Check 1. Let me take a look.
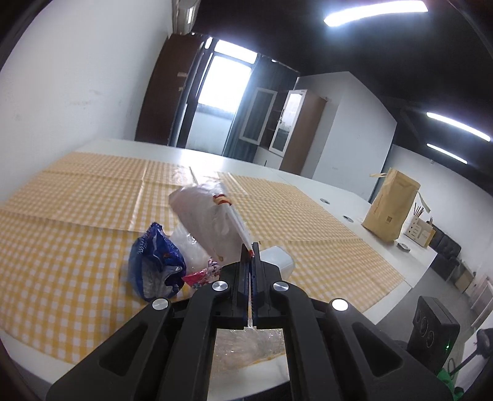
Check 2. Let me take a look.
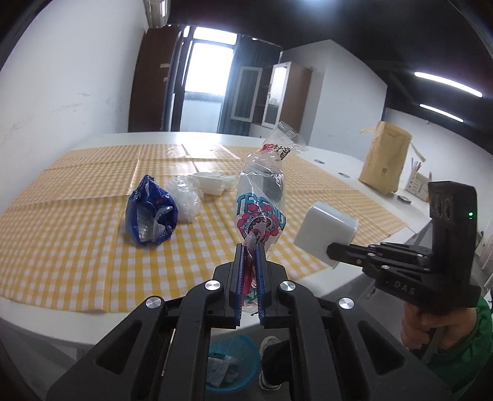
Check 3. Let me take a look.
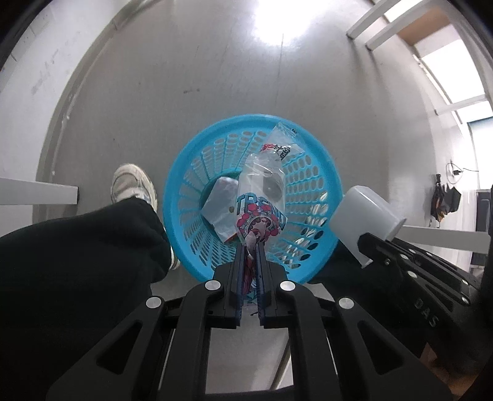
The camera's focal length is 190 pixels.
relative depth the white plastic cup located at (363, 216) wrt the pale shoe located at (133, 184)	-224 millimeters
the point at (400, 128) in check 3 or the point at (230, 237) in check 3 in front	The point at (230, 237) in check 3
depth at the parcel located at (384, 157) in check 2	686 millimeters
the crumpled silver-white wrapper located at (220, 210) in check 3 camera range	429 millimeters
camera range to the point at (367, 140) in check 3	598 millimeters
